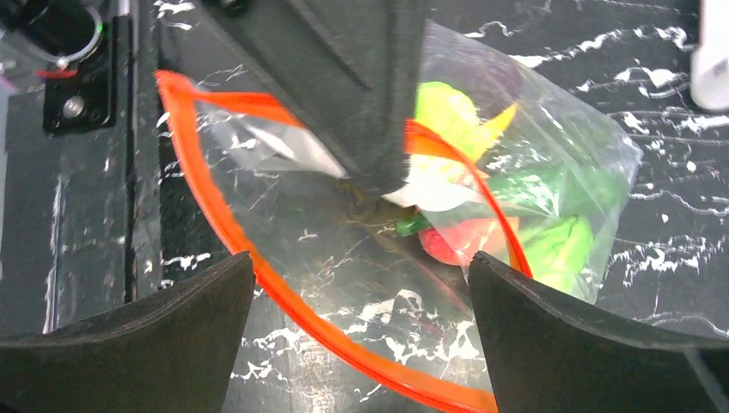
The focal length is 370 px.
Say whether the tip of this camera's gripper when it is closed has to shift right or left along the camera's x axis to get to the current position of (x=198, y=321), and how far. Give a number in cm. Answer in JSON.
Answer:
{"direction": "left", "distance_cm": 4.3}

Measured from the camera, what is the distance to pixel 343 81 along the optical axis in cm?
11.1

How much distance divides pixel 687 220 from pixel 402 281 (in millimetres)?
225

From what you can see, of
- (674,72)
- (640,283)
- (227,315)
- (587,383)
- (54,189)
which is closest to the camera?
(587,383)

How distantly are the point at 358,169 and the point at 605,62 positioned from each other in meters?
0.311

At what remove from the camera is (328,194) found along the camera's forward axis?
1.047ft

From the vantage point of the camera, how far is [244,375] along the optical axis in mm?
294

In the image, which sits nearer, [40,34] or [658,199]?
[658,199]

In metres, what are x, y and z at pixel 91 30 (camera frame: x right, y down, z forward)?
(-0.267, -0.175, 0.360)

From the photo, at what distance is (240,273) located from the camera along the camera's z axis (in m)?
0.131

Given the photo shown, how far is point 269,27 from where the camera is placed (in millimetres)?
108

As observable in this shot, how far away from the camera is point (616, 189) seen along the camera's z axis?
0.294m

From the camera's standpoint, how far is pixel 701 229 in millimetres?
282

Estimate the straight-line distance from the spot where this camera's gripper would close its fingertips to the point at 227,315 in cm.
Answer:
5.4

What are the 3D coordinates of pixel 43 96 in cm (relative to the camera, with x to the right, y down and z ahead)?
(-32.4, -11.4, 37.1)

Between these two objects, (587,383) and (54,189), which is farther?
(54,189)

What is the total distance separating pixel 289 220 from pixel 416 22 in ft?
0.773

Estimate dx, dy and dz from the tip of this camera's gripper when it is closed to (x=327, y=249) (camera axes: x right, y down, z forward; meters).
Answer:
(-0.029, 0.014, 0.160)

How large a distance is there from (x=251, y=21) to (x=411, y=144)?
62 mm

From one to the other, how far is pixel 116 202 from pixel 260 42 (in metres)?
0.308

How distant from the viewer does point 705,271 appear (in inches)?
10.86

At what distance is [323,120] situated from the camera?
11.6cm

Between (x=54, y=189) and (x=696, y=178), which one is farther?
(x=54, y=189)

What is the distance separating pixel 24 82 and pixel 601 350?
0.523m

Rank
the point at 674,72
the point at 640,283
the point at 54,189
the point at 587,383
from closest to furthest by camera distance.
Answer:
1. the point at 587,383
2. the point at 640,283
3. the point at 674,72
4. the point at 54,189

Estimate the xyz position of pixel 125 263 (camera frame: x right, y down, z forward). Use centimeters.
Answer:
(-21.3, 4.7, 32.9)

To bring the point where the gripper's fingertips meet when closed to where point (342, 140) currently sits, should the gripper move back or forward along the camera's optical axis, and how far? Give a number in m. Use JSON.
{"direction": "back", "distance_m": 0.031}
